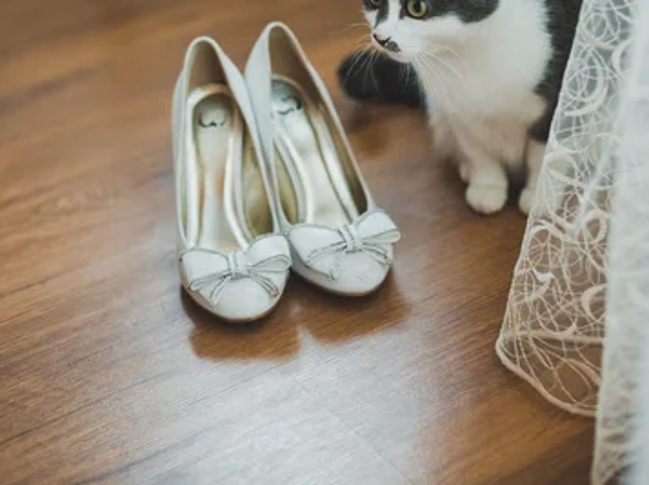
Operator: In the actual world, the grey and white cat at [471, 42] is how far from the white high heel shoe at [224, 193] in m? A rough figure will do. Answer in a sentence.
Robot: As the crow flies, the grey and white cat at [471, 42] to the white high heel shoe at [224, 193] is 0.2 m.
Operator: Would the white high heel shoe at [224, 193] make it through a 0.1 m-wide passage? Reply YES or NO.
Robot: YES
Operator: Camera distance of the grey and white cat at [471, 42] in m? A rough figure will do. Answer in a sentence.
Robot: Relative to the camera, the grey and white cat at [471, 42] sits at a depth of 1.2 m.
